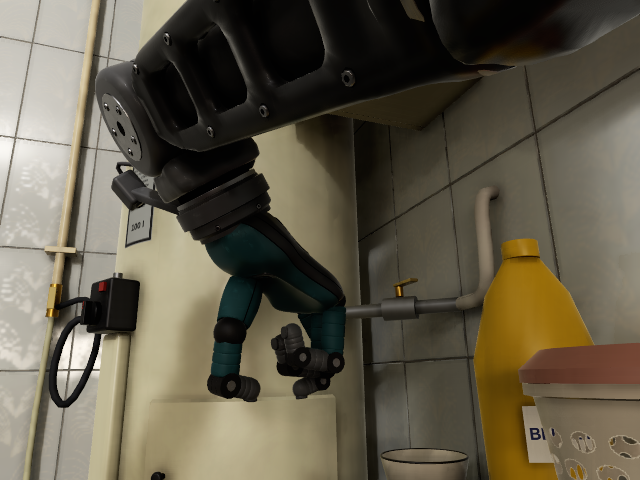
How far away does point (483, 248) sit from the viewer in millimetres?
683

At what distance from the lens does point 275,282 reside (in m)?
0.341

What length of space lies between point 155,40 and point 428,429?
0.802 metres

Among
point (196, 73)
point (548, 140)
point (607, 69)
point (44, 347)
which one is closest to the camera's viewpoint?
point (196, 73)

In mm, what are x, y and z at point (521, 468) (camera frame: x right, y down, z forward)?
(193, 219, 448)

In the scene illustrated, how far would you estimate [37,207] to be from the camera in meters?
1.223

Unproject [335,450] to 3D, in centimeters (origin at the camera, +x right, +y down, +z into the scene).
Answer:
(2.6, 35.3, 78.5)

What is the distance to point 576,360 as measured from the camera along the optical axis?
258 mm

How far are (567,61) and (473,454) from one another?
0.582 meters

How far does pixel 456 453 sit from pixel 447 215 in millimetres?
390

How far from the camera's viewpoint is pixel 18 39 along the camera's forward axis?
1.321 m

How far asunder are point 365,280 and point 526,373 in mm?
836

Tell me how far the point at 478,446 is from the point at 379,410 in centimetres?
32.1

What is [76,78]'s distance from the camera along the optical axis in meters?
1.350

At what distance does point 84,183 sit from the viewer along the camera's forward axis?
1.281 metres

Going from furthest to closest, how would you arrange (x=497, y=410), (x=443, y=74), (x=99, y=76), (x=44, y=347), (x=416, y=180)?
(x=44, y=347)
(x=416, y=180)
(x=497, y=410)
(x=99, y=76)
(x=443, y=74)

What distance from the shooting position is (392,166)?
1.044m

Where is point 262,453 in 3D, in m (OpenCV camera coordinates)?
(-0.088, 0.328, 0.719)

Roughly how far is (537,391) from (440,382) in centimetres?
56.6

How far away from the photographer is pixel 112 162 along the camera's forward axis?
1.322 m

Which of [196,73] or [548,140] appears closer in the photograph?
[196,73]

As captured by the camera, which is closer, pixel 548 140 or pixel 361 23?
pixel 361 23

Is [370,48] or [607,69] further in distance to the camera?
[607,69]
